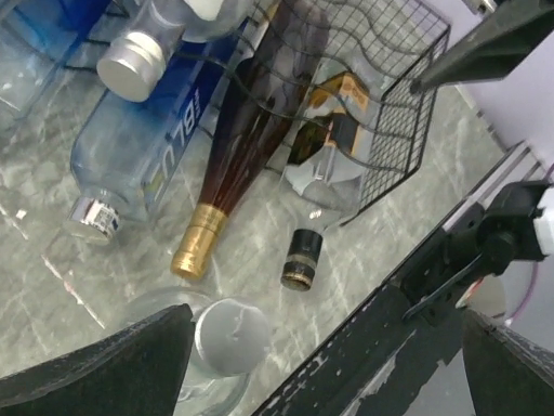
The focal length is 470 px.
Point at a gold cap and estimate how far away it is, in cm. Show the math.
Location: (207, 221)
Opposite edges: (183, 278), (213, 207)
Span in the image = √((213 − 183)² + (278 − 207)²) = 77 px
Actual span ≈ 6.6 cm
Depth = focal length × actual span ÷ span in the image = 470 × 6.6 ÷ 77 = 40.3 cm
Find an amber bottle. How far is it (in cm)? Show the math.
Location: (277, 73)
Opposite edges: (216, 126), (273, 152)
Span in the image = √((273 − 216)² + (152 − 126)²) = 63 px
Actual span ≈ 5.8 cm
Depth = focal length × actual span ÷ span in the image = 470 × 5.8 ÷ 63 = 43.3 cm
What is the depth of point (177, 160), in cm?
41.4
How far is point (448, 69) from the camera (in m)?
0.26
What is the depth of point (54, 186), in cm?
39.5
